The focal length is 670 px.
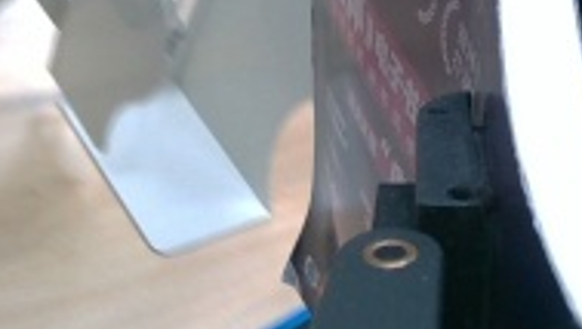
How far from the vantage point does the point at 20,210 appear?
0.410 m

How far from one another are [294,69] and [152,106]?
0.405 ft

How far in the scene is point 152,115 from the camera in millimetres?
494

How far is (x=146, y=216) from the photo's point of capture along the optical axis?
43.6 centimetres

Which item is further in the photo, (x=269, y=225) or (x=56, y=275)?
(x=269, y=225)

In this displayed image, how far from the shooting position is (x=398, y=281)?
68 mm

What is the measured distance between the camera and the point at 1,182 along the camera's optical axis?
0.418 meters

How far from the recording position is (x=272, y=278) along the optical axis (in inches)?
17.44

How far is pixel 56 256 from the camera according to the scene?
1.315ft

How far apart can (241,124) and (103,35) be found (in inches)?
4.45

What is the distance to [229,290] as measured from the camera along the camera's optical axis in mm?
424

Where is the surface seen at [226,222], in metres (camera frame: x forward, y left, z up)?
(0.455, 0.039, -0.037)

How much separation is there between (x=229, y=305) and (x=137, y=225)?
0.240 ft

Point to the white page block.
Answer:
[549, 93]

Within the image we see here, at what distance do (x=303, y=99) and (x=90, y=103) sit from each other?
12.5cm

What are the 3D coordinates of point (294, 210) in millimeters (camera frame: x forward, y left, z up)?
(488, -5, -32)

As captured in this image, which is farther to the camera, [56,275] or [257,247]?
[257,247]
